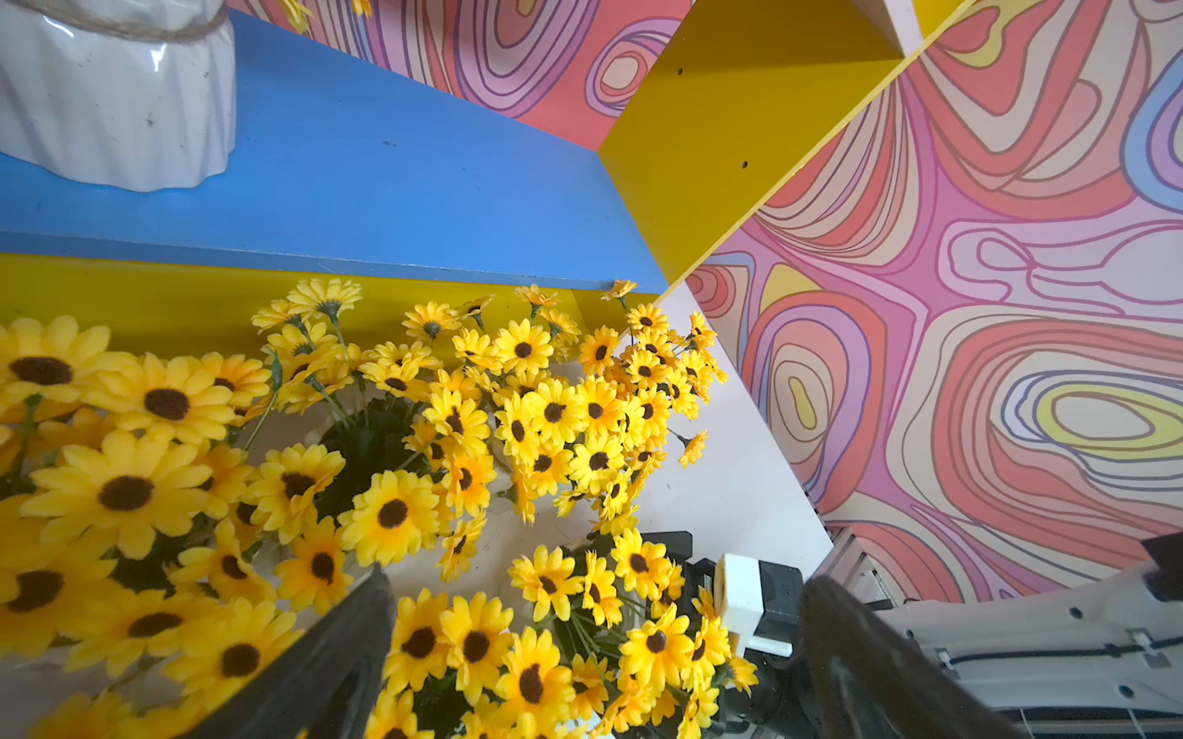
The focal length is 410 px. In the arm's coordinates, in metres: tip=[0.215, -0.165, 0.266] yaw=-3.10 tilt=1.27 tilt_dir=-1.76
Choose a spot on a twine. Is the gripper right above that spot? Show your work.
Twine: pixel (129, 32)
Spot straight below the gripper: (420, 662)
Gap right in the picture ≈ -0.174 m
Gap up in the picture ≈ 0.156 m
Picture right, in the arm's axes = (cos(yaw), sin(yaw)) = (cos(-3.10), sin(-3.10)) = (-0.999, -0.042)
Picture up, in the arm's axes = (-sin(yaw), cos(yaw)) = (0.042, -0.999)
Move = gap right × picture right + gap up × picture up = -0.174 × (-0.999, -0.042) + 0.156 × (0.042, -0.999) = (0.180, -0.149) m
New position = tip + move = (0.215, -0.165) + (0.180, -0.149) = (0.395, -0.314) m
Length of the move = √(0.180² + (-0.149)²) = 0.234 m
Lined up (within 0.02 m)? 0.234 ≥ 0.02, so no
